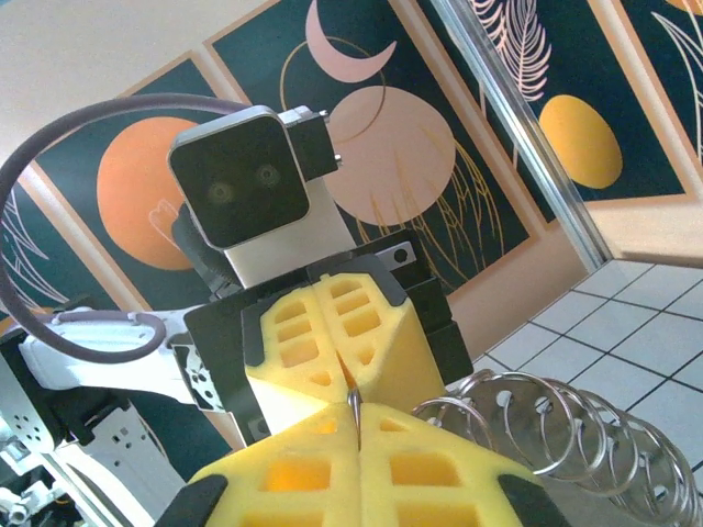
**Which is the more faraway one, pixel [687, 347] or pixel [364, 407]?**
pixel [687, 347]

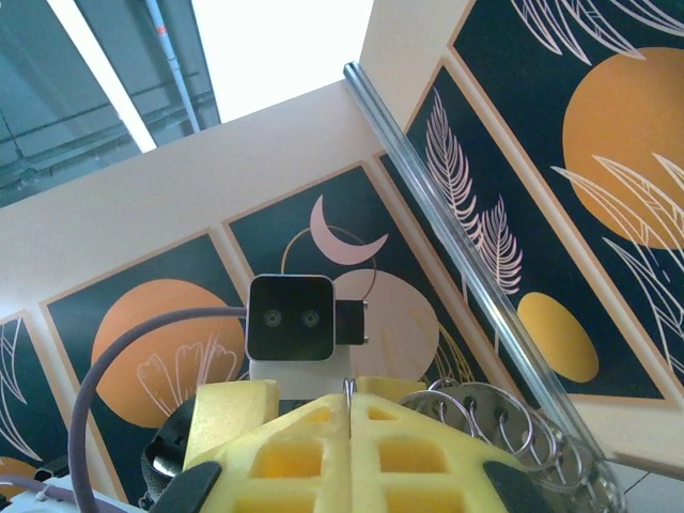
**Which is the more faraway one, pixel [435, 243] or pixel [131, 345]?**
pixel [435, 243]

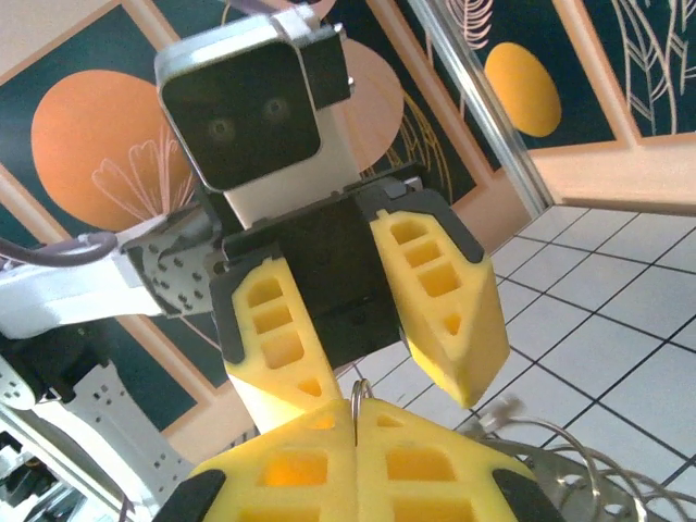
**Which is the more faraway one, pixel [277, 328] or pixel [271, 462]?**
pixel [277, 328]

